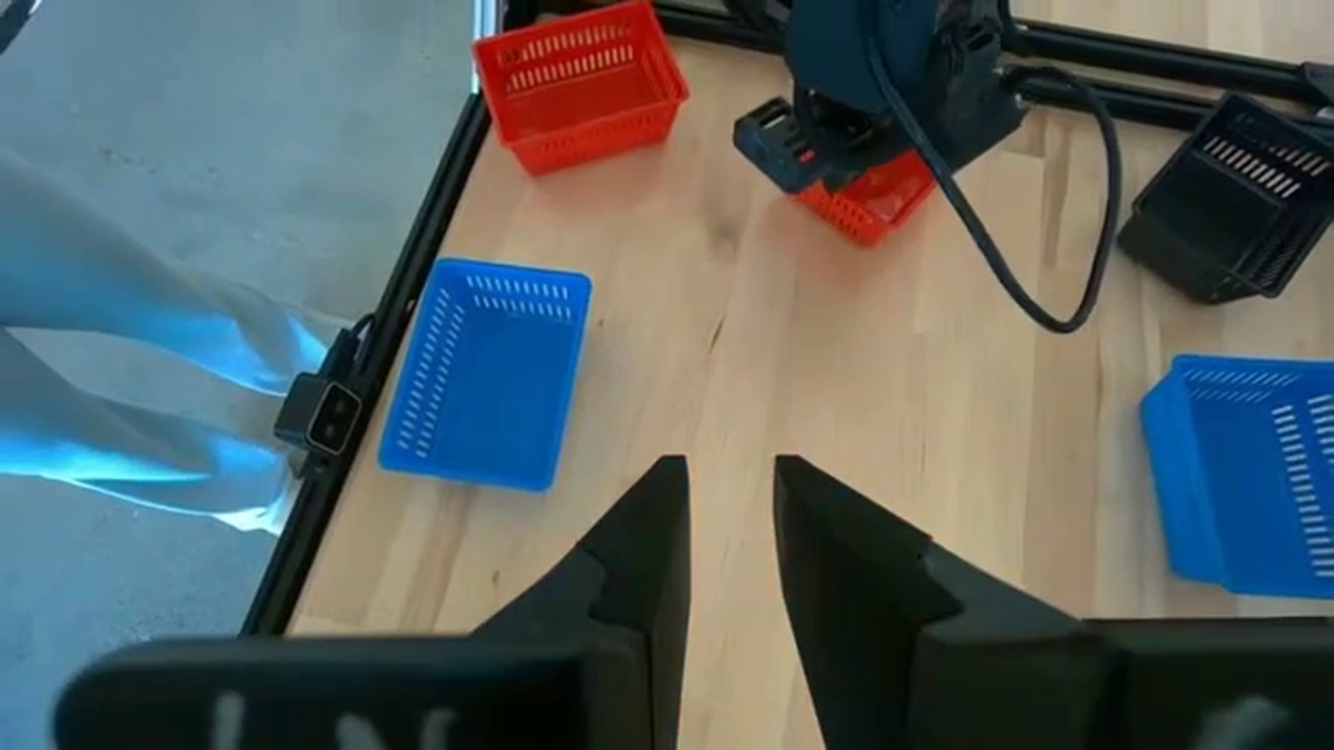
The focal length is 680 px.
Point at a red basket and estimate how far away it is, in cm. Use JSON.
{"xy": [586, 90], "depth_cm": 60.7}
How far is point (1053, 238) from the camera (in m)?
0.555
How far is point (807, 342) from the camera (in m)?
0.523
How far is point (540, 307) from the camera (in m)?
0.510
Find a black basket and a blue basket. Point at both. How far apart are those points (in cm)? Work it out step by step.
Black basket: at (1234, 207), depth: about 55.5 cm
Blue basket: at (1239, 413), depth: about 49.6 cm
Gap in the image plane: about 17.5 cm
Depth gap = 55.5 - 49.6 = 5.9 cm
Total distance = sqrt(gap in the image plane^2 + depth gap^2) = sqrt(17.5^2 + 5.9^2) = 18.5 cm
